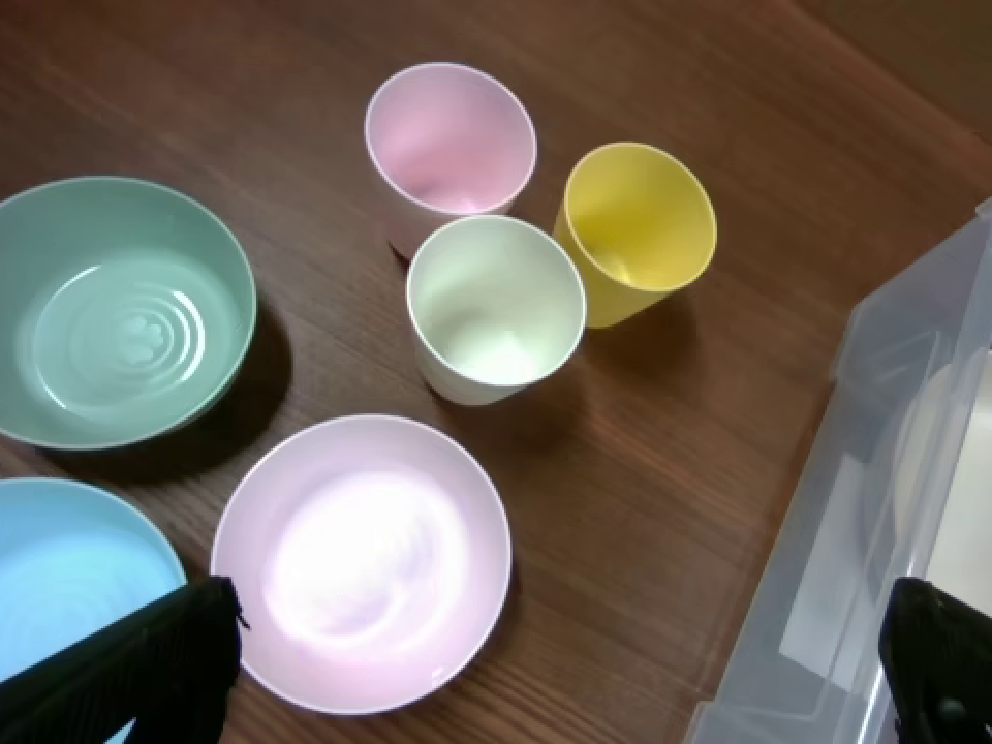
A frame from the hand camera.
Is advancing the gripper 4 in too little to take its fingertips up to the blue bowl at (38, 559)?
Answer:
Yes
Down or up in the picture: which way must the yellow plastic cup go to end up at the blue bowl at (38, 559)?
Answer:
down
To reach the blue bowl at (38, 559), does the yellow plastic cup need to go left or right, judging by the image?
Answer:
left
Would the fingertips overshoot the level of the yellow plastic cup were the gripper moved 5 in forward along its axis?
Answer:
No
